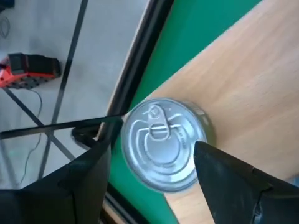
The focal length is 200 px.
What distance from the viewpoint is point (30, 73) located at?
151.2 centimetres

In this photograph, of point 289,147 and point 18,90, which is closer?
point 289,147

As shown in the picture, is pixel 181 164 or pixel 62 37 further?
pixel 62 37

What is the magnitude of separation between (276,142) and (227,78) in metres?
0.065

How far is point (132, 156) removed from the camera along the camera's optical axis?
0.679ft

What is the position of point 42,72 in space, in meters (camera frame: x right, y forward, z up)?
(-0.883, 1.594, 0.325)

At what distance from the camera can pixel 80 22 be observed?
161.4cm

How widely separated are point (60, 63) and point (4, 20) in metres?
1.238

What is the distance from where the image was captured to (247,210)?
2.55 inches

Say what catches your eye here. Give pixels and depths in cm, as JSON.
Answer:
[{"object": "silver-topped tin", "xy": [163, 152], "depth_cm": 19.0}]

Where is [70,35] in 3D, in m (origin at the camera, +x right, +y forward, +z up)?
(-0.677, 1.683, 0.660)

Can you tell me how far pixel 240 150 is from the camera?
0.592 ft

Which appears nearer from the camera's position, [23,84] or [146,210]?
[146,210]

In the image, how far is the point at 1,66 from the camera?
4.907 ft

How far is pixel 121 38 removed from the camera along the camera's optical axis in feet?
4.571

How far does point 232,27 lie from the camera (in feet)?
0.579

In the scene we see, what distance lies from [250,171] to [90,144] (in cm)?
26.5
